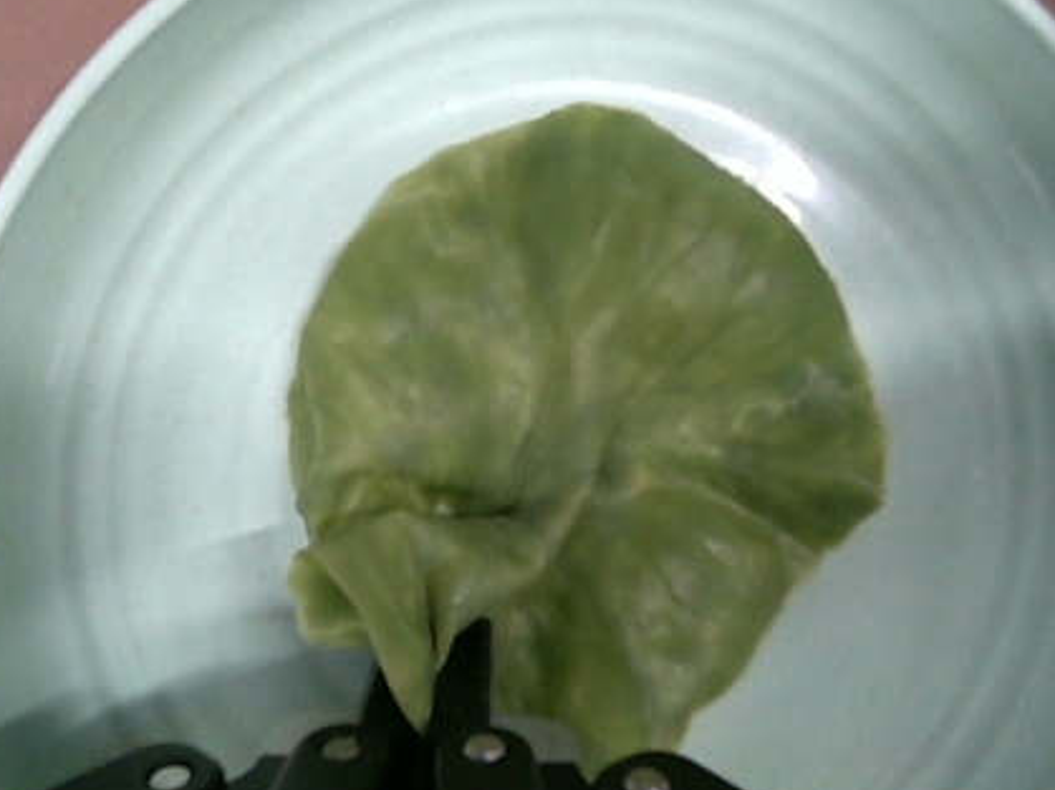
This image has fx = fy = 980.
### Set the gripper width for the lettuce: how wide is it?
Roughly 8.6 centimeters.

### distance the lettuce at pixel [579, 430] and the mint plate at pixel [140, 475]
Roughly 6.8 centimeters.

